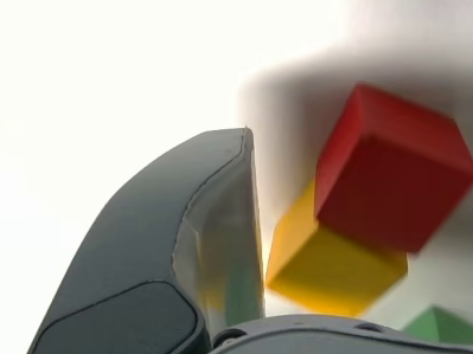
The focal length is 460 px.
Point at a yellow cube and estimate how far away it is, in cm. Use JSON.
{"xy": [318, 269], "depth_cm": 17.7}
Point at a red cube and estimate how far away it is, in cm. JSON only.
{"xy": [397, 169], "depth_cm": 14.8}
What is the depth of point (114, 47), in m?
0.181
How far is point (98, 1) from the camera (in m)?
0.172
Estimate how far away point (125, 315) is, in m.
0.070
